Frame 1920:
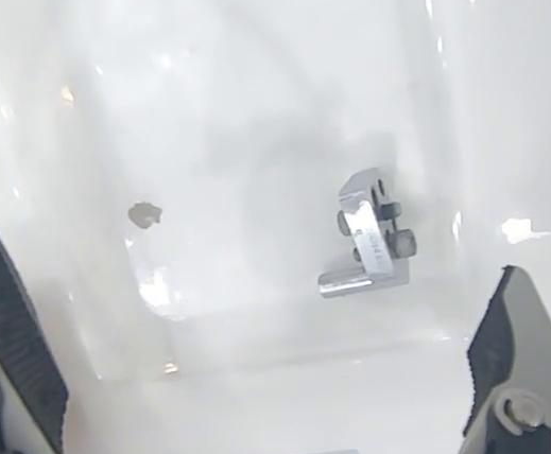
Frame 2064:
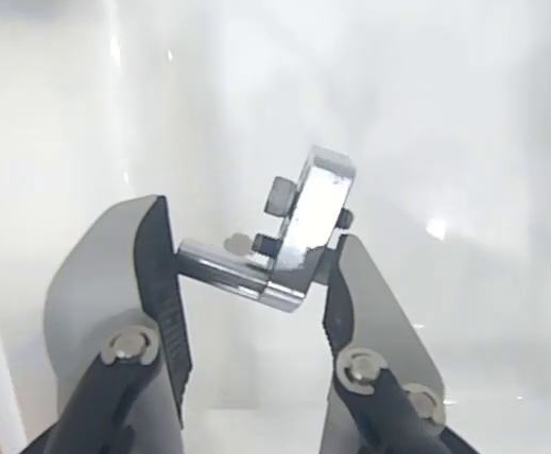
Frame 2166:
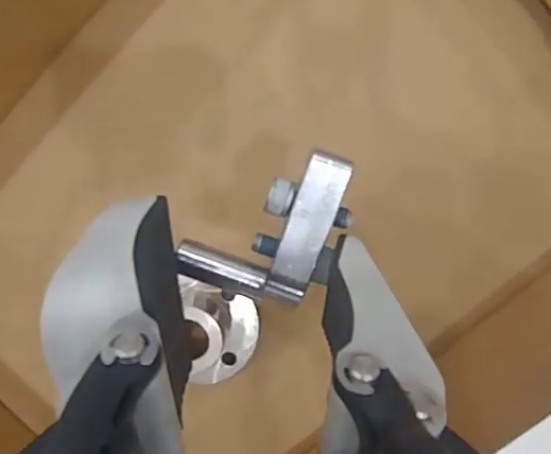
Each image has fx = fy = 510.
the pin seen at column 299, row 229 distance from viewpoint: 12.3cm
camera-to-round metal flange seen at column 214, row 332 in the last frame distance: 19.6cm
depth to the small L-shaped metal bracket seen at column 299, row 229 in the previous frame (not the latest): 12.1cm
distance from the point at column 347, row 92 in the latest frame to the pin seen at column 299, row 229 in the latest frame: 9.6cm
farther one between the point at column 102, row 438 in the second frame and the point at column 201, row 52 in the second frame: the point at column 201, row 52 in the second frame
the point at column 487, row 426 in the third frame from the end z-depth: 8.5cm
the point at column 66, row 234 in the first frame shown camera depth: 20.6cm
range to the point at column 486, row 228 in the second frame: 20.4cm
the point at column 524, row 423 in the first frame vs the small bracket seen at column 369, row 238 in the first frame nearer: the point at column 524, row 423 in the first frame
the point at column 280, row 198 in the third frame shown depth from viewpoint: 12.4cm
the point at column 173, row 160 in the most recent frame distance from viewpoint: 20.5cm
